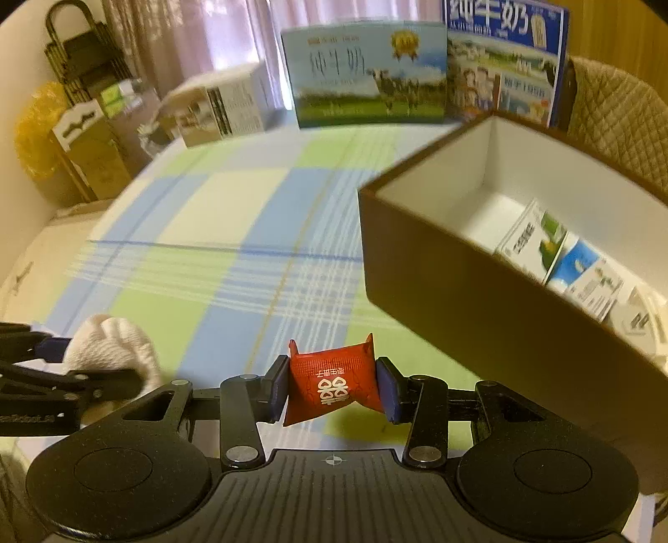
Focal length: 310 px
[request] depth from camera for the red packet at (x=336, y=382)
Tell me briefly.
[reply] The range from the camera to the red packet at (x=336, y=382) is 127 millimetres.
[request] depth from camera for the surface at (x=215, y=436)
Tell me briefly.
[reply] The range from the camera to the surface at (x=215, y=436) is 207 millimetres.
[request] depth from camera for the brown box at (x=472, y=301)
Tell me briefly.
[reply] The range from the camera to the brown box at (x=472, y=301) is 176 millimetres.
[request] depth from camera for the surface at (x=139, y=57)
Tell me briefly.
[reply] The range from the camera to the surface at (x=139, y=57) is 1195 millimetres.
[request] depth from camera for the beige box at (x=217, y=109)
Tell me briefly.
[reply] The range from the camera to the beige box at (x=217, y=109) is 504 millimetres.
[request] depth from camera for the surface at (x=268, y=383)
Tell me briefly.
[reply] The range from the camera to the surface at (x=268, y=383) is 106 millimetres.
